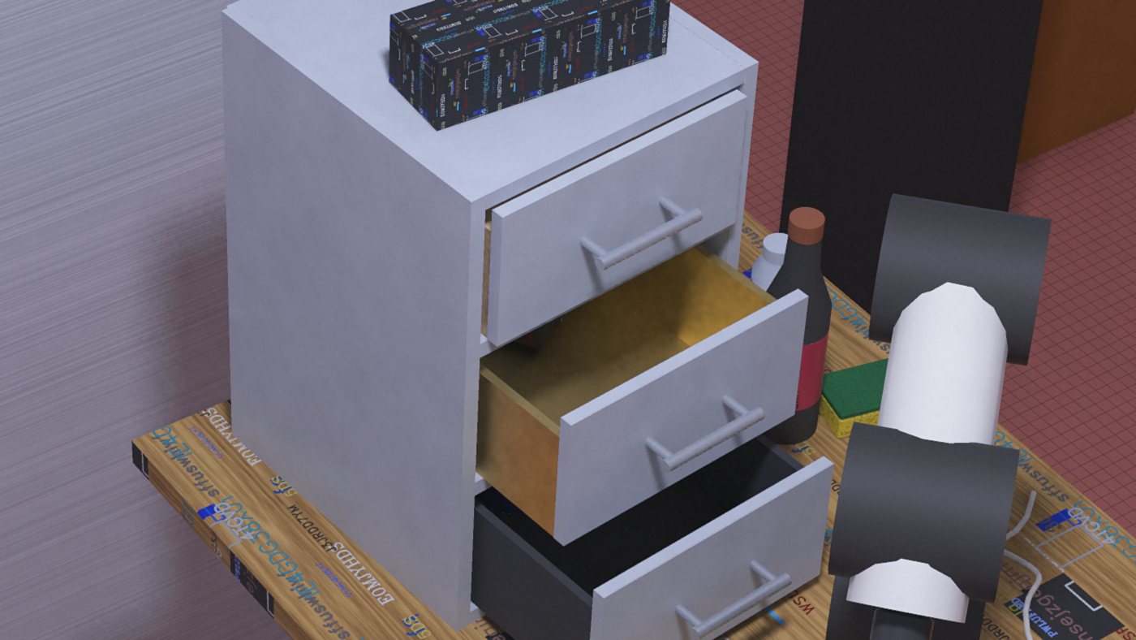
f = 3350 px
Depth reading at the box located at (514,50)? Use m. A rough figure will do. Number only. -> 2.5
From the camera, how far is pixel (191,495)? Use m. A rough figure will do. Number only. -> 2.9
distance from pixel (583,228) to pixel (789,531)? Use m. A rough figure will do. Number only. -> 0.3
I'd like to know the distance between pixel (191,495) and the box located at (514,50). Use m. A rough figure will do. Number only. -> 0.6
depth of pixel (375,340)
Use m. A rough figure will do. Number only. -> 2.7
How far is pixel (583,228) from where the picture was taken? Use m. A rough figure will do. Number only. -> 2.6
So how far away from us is pixel (496,417) in this picture? Use m. A rough figure will do. Number only. -> 2.6
Looking at this photo, what's the depth of pixel (749,539)? Use m. A rough figure will do. Number only. -> 2.7
